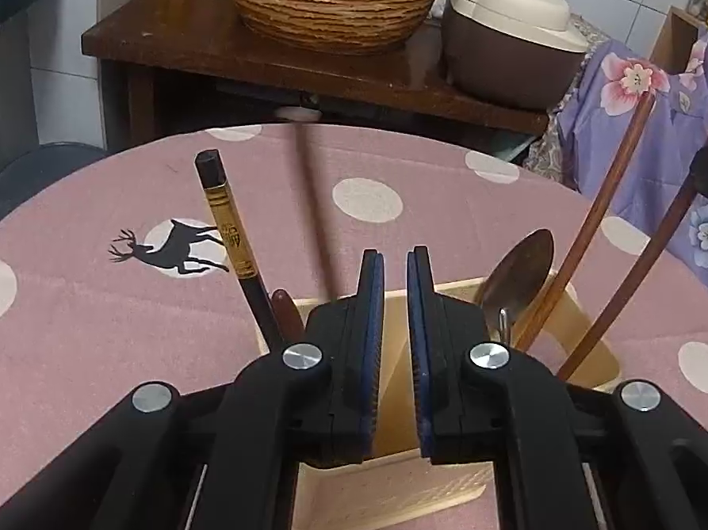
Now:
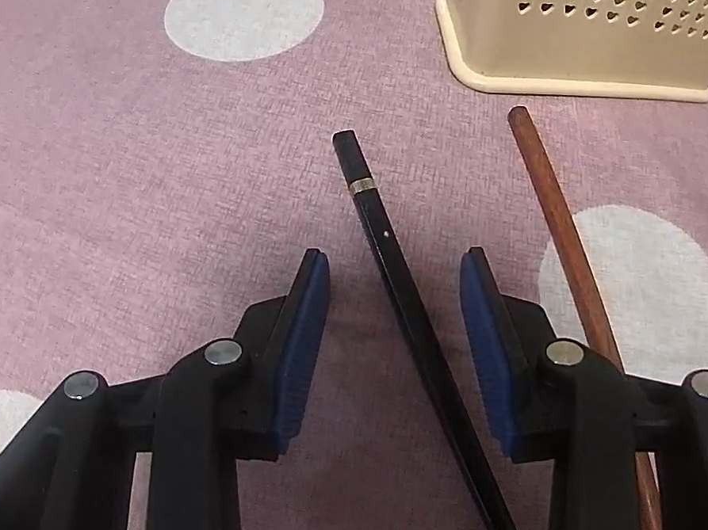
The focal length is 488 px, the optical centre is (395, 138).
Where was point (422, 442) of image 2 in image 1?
out of view
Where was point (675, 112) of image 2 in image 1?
[449, 517]
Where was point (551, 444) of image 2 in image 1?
on the gripper
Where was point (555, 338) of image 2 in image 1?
on the gripper
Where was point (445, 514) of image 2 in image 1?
out of view
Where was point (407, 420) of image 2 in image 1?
out of view
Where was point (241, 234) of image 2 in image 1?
out of view
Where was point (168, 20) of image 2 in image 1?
hidden
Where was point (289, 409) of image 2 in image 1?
on the gripper
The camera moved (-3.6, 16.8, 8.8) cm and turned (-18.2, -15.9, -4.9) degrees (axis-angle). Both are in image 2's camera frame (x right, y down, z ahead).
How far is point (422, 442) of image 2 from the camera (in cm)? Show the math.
Match in image 1: out of view, so can't triangulate
Depth ≈ 10.4 cm
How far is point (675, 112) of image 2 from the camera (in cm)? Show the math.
Match in image 1: (449, 517)
Lens distortion: too large to triangulate
Depth ≈ 18.9 cm
